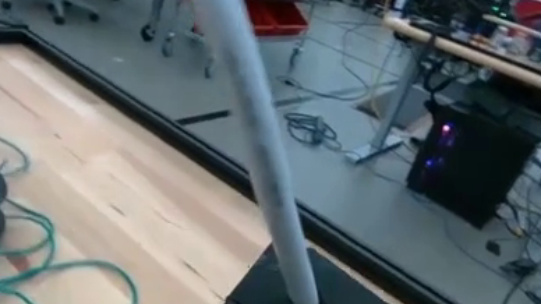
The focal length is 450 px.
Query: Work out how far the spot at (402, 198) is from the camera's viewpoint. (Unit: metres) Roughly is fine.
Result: 2.4 m.
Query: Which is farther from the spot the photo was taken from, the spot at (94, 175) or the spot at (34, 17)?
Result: The spot at (34, 17).
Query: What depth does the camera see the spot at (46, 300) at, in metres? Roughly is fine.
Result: 0.3 m.
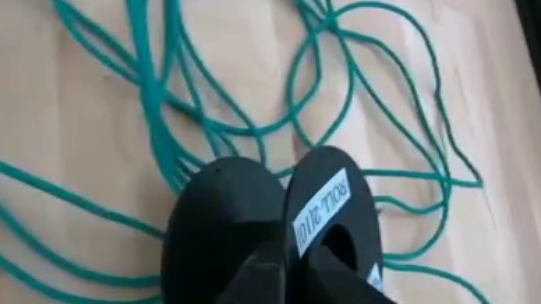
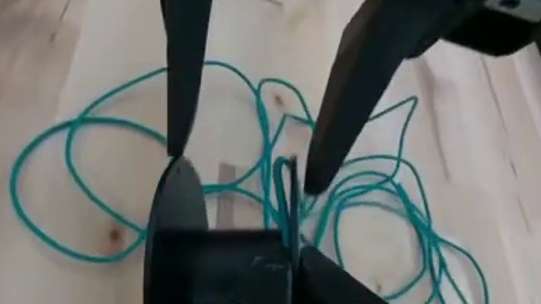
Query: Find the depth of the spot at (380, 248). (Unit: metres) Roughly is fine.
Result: 0.3 m.
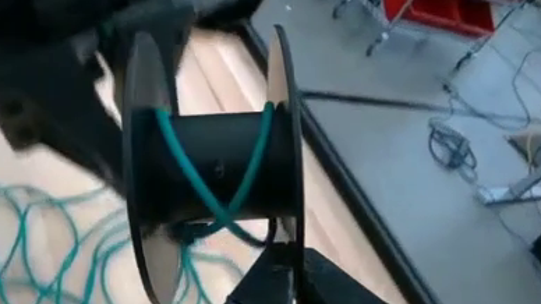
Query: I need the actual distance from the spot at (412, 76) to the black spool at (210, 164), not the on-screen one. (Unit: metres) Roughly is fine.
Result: 3.2 m.
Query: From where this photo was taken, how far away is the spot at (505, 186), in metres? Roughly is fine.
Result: 2.6 m.
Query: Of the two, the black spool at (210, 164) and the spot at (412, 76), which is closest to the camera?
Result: The black spool at (210, 164).
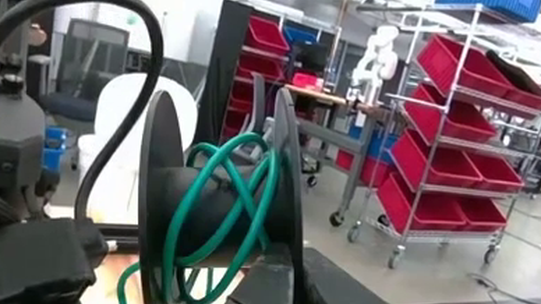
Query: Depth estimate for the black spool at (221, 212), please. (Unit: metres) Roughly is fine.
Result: 0.1 m.
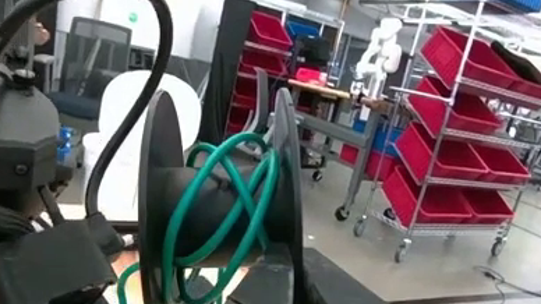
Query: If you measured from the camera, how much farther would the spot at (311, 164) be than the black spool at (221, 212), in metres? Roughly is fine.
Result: 4.6 m.
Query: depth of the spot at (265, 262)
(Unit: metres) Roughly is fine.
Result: 0.1 m.
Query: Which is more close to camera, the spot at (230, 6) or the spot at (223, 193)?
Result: The spot at (223, 193).
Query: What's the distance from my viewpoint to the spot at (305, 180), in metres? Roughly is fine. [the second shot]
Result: 0.1 m.
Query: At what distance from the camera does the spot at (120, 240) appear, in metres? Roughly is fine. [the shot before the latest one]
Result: 0.7 m.
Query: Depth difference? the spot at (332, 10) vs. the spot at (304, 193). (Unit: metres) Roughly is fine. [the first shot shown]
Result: 3.7 m.
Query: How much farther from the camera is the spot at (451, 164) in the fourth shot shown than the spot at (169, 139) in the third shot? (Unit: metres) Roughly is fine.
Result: 2.4 m.
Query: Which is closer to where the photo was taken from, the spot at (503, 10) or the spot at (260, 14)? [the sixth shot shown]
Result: The spot at (503, 10).
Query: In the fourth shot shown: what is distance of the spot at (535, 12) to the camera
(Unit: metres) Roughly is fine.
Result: 5.8 m.
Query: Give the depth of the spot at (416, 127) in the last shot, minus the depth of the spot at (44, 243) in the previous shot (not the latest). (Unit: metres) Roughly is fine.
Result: 3.0 m.
